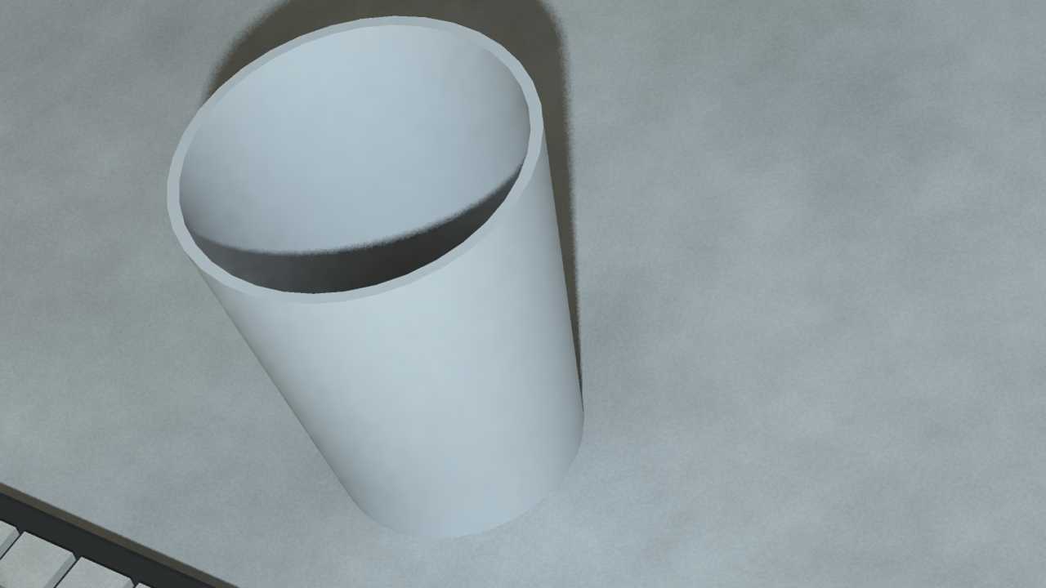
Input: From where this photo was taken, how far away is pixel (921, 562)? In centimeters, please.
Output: 93.3 cm
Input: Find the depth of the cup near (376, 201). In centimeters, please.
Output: 97.6 cm
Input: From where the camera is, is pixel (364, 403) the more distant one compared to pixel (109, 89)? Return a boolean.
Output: false
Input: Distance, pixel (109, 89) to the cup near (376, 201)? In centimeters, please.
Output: 15.6 cm
